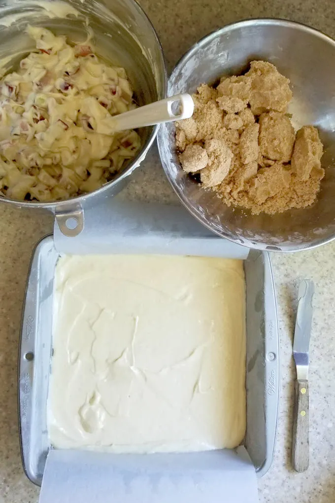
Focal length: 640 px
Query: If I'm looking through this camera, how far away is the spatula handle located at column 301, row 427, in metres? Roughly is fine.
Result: 0.72 metres
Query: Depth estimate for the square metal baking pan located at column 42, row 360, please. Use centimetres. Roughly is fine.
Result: 68 centimetres
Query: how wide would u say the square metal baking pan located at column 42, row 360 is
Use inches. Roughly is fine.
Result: 11 inches
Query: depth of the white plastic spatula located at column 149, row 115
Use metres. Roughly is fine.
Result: 0.57 metres
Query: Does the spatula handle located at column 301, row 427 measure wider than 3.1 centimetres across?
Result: no
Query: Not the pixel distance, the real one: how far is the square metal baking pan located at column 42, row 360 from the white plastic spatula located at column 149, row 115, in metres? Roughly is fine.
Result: 0.29 metres
